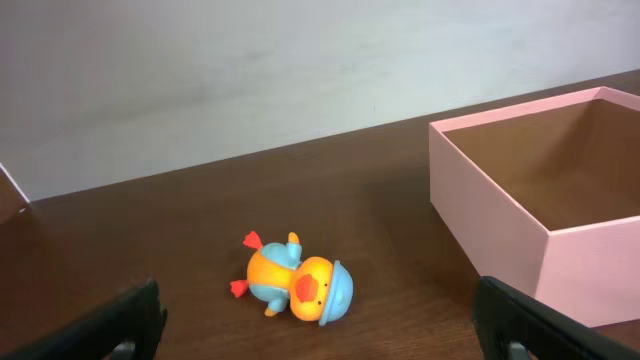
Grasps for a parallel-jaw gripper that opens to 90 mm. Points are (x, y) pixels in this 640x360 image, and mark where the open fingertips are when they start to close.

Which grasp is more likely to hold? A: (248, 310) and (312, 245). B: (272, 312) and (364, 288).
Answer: A

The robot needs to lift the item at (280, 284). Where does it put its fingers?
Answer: [[260, 307], [313, 252]]

